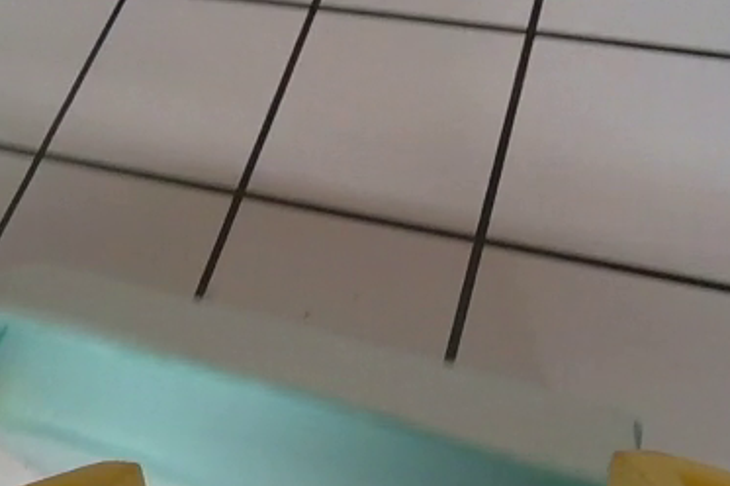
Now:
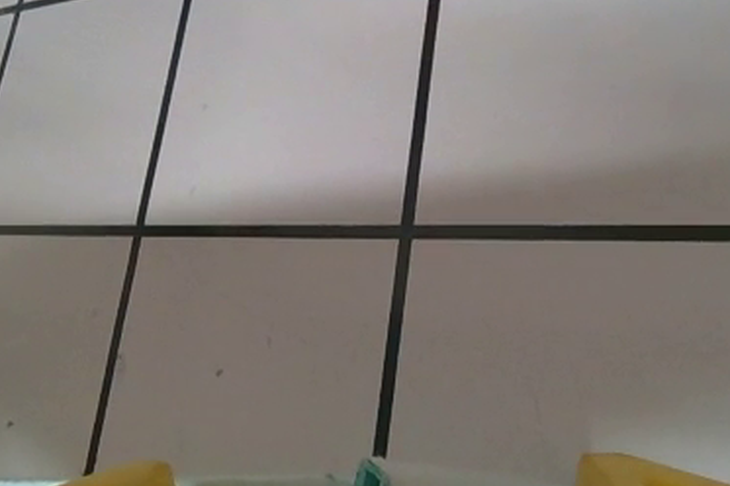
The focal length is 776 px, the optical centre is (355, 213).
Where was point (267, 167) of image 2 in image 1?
[366, 171]
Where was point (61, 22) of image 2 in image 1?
[176, 11]
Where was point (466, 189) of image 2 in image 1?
[529, 220]
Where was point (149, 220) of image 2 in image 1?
[251, 188]
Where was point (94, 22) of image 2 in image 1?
[211, 20]
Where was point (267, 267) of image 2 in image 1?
[359, 243]
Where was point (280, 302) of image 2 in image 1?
[368, 271]
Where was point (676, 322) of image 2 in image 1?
[665, 332]
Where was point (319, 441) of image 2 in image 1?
[392, 376]
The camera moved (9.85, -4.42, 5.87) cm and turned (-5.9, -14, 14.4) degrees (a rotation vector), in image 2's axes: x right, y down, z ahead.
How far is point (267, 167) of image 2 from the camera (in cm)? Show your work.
In image 1: (366, 171)
Lens distortion: small
With the camera's turn undone = (366, 171) rotated by (5.9, 14, -14.4) degrees = (538, 62)
Parallax in x = 538 - 267 = 271 px
Pixels from centre = 538 - 355 = 183 px
Depth = (focal length · move right - pixels from centre · move ahead) / parallax = (776 · 9.85 - 183 · 5.87) / 271 = (7643.6 - 1074.21) / 271 = 6569.39 / 271 = 24.2 cm
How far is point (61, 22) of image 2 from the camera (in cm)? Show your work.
In image 1: (176, 11)
Lens distortion: small
With the camera's turn undone = (176, 11) rotated by (5.9, 14, -14.4) degrees = (310, -40)
Parallax in x = 310 - 61 = 249 px
Pixels from centre = 310 - 355 = -45 px
Depth = (focal length · move right - pixels from centre · move ahead) / parallax = (776 · 9.85 - (-45) · 5.87) / 249 = (7643.6 - (-264.15)) / 249 = 7907.75 / 249 = 31.8 cm
